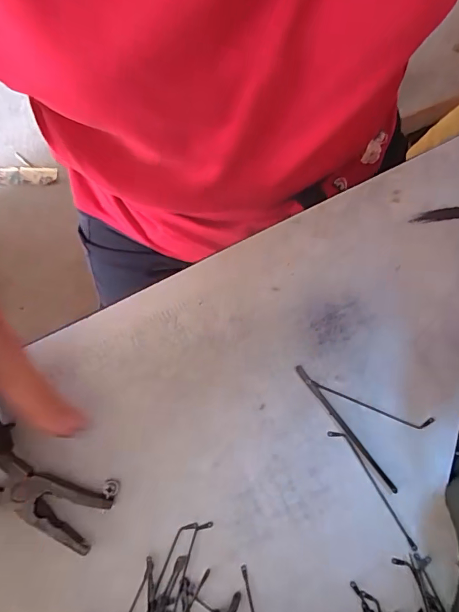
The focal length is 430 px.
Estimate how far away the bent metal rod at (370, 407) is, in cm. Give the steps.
Edge pixels: (296, 371), (432, 423)
Actual size ≈ 9.7 cm
Size in the image = √((432 - 296)² + (423 - 371)²) = 146 px
Distance = focal length × actual size / size in the image = 430 × 9.7 / 146 = 28.6 cm
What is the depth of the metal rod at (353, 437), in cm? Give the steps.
Edge pixels: (296, 365), (396, 493)
Actual size ≈ 10.7 cm
Size in the image = √((396 - 296)² + (493 - 365)²) = 162 px
Distance = focal length × actual size / size in the image = 430 × 10.7 / 162 = 28.4 cm
